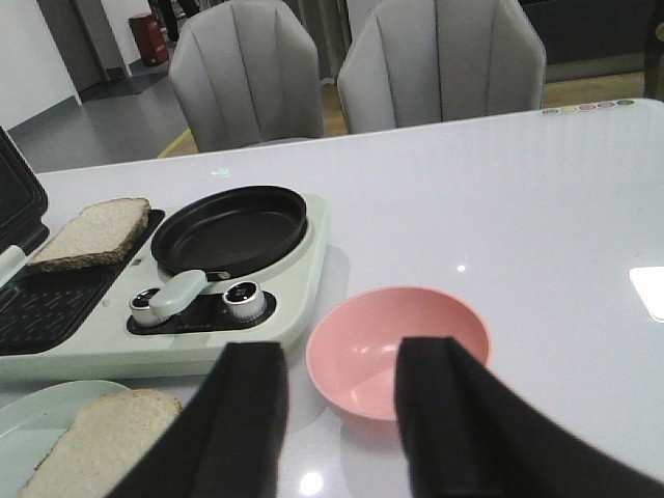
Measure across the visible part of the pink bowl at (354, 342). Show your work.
Real size ≈ 12.8 cm
Edges: (322, 394), (460, 302)
Size in pixels = √((460 - 322)² + (394 - 302)²) = 166 px
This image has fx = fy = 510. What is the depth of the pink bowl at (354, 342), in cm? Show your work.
Depth = focal length · real size / size in pixels = 510 · 12.8 / 166 = 39.3 cm
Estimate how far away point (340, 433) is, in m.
0.381
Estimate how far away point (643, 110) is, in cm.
76.1
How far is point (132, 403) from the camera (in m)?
0.391
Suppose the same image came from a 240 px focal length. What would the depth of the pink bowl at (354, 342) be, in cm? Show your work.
Depth = focal length · real size / size in pixels = 240 · 12.8 / 166 = 18.5 cm
